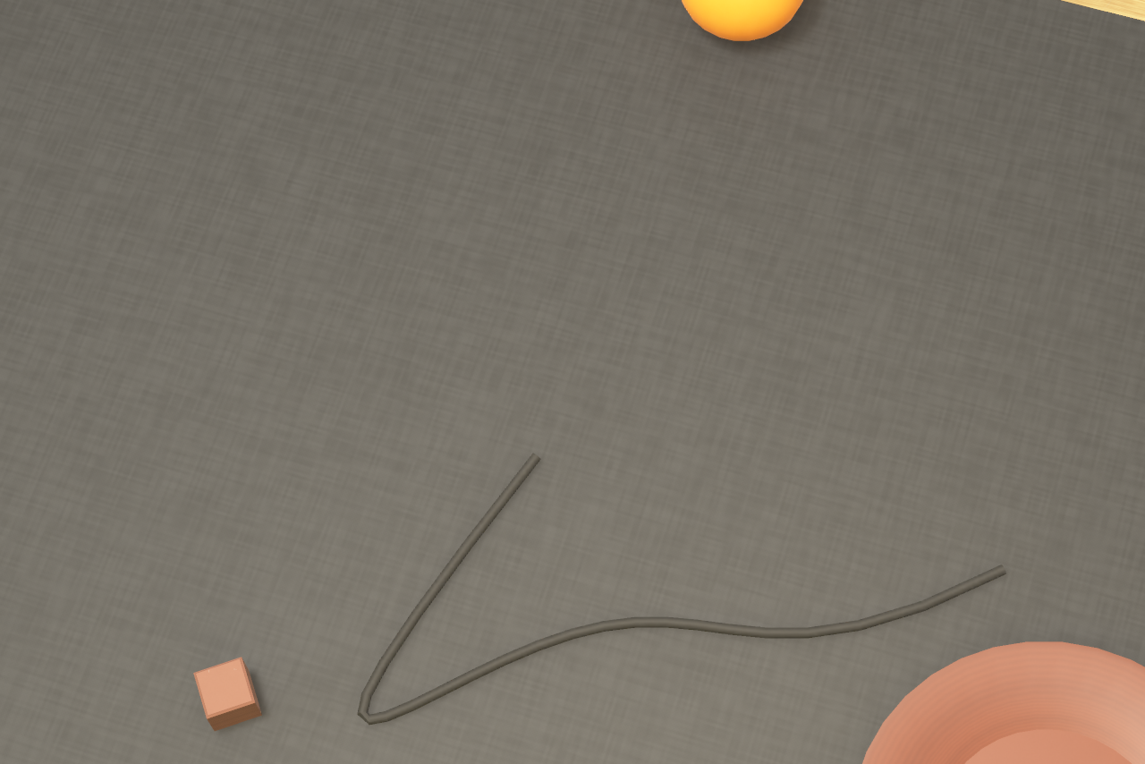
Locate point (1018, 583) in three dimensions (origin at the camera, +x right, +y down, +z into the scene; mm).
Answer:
(250, 113, 1409)

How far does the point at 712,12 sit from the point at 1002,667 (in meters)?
0.429

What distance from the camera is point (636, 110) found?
1540 mm

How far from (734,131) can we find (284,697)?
438mm

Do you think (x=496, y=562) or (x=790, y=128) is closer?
(x=496, y=562)

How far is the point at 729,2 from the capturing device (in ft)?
4.922

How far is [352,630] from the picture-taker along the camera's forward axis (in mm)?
1413

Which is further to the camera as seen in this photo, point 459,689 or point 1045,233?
point 1045,233

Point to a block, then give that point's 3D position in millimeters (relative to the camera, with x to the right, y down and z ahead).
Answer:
(227, 693), at (-188, 170, 1372)

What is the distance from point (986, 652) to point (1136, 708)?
3.37 inches

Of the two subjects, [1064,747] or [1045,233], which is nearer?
[1064,747]

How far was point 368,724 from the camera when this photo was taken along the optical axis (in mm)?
1387

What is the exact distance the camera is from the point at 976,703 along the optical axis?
53.97 inches

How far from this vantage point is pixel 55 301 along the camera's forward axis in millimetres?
1503

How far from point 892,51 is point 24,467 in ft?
1.909

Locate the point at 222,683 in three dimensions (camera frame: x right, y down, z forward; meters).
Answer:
(-0.192, 0.165, 1.375)

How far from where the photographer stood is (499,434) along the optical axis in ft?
4.781

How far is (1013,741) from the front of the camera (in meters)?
1.369
